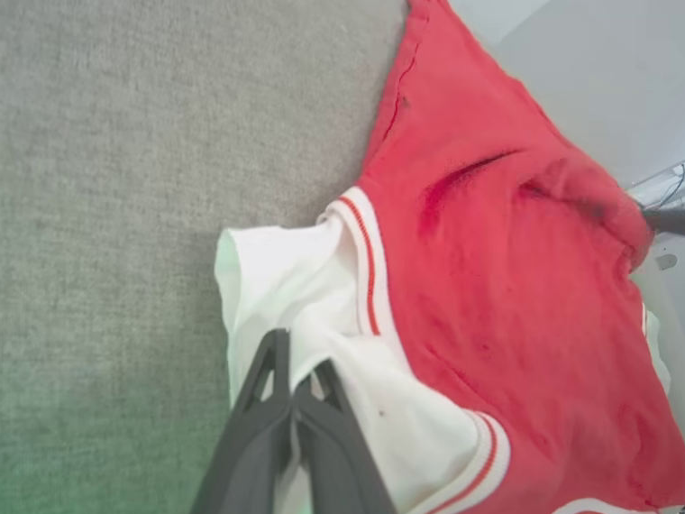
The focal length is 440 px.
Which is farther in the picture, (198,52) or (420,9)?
(420,9)

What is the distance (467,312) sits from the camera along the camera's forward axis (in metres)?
0.20

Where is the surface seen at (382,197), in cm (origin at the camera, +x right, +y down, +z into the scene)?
(1.5, -2.4, 17.8)

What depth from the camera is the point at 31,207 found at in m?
0.10

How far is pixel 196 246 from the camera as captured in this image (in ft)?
0.40

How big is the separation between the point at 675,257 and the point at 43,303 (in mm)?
1496

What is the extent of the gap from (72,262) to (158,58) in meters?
0.08

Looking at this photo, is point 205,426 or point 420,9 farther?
point 420,9

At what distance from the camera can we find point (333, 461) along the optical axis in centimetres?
6.6

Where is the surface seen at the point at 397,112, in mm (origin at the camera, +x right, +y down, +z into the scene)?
(25, -68, 211)

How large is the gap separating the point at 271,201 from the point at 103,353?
0.07 metres

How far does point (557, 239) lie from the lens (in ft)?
0.99

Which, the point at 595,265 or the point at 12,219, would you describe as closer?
the point at 12,219

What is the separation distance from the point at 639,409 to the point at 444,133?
22.2 centimetres

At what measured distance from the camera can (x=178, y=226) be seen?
121mm

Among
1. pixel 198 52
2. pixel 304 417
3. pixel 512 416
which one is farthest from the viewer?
pixel 512 416

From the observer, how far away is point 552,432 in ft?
0.68

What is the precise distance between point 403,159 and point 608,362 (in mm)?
194

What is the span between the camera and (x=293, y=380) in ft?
0.27

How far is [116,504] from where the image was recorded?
0.09 meters

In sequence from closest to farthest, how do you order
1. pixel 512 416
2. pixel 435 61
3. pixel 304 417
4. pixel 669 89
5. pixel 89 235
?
pixel 304 417
pixel 89 235
pixel 512 416
pixel 435 61
pixel 669 89

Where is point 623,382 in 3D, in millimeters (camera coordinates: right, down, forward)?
(177, 79, 292)

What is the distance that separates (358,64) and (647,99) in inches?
38.96
